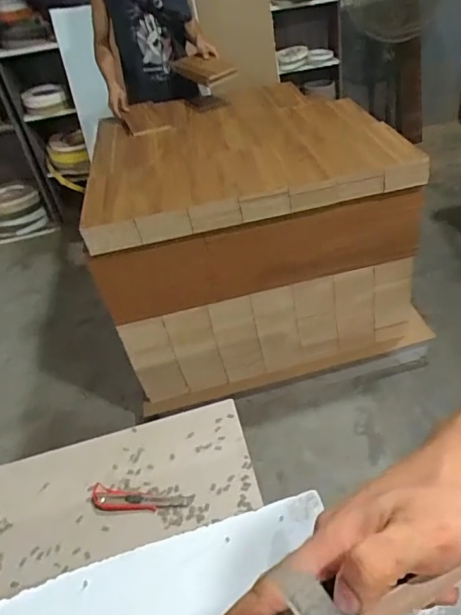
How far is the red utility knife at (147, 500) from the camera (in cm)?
91.6
